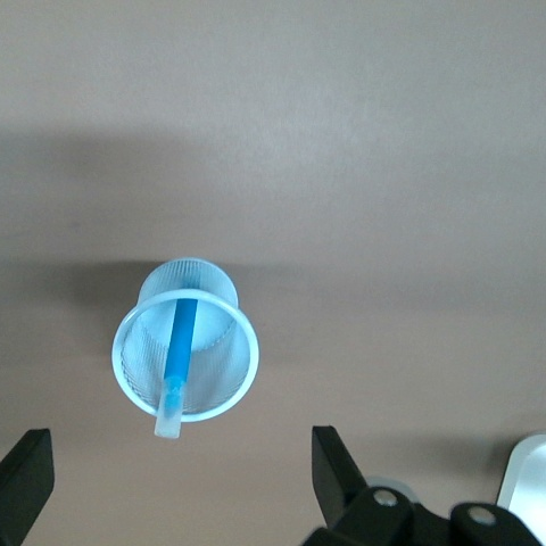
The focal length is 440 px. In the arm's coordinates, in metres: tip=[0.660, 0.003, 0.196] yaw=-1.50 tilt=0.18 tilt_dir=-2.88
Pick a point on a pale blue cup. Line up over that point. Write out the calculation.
Pale blue cup: at (184, 354)
Spot straight below the gripper: (186, 294)
Gap right in the picture ≈ -0.001 m
Gap up in the picture ≈ -0.030 m
Picture right, in the arm's axes = (cos(yaw), sin(yaw)) = (cos(-1.50), sin(-1.50)) = (0.071, -0.997)
Picture up, in the arm's axes = (-sin(yaw), cos(yaw)) = (0.997, 0.071)
Move = gap right · picture right + gap up · picture up = -0.001 · (0.071, -0.997) + (-0.030) · (0.997, 0.071) = (-0.030, -0.001) m
Goal = tip + move = (0.660, 0.003) + (-0.030, -0.001) = (0.630, 0.002) m
Distance to move = √((-0.030)² + (-0.001)²) = 0.030 m
Lined up before the move (within 0.02 m)? 0.030 ≥ 0.02, so no
